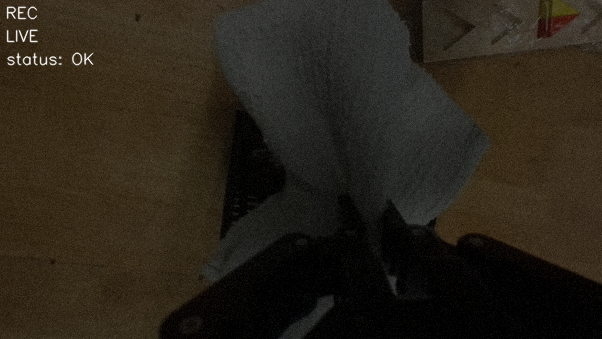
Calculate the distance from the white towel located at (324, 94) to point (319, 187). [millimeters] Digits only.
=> 45
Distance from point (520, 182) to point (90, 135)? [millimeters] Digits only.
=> 435
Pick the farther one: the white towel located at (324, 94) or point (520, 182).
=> point (520, 182)
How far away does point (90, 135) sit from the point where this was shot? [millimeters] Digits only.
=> 299
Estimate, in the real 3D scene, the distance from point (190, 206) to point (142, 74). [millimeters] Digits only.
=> 125
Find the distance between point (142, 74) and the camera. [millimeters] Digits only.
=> 295
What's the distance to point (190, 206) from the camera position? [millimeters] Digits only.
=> 328
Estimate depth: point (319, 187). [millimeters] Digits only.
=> 173
